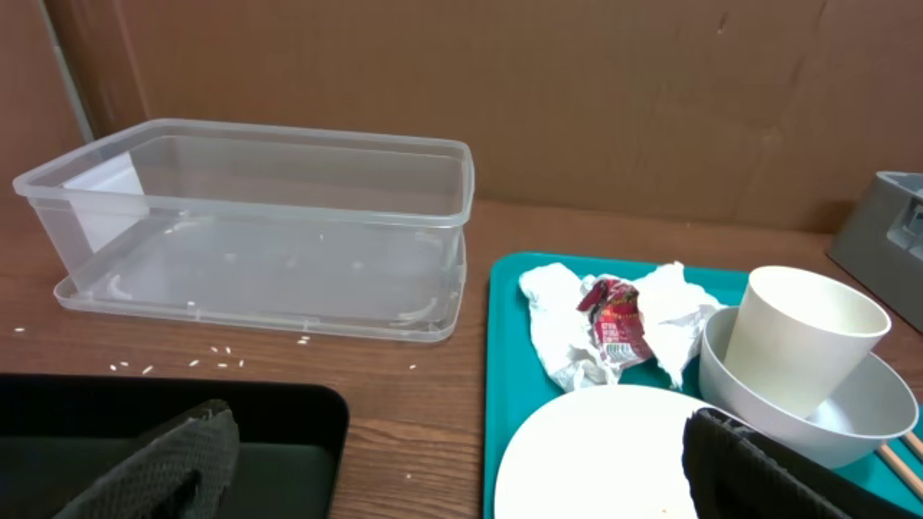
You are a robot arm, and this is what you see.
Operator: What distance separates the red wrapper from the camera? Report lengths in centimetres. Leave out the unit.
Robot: 36
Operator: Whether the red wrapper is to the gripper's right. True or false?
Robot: true
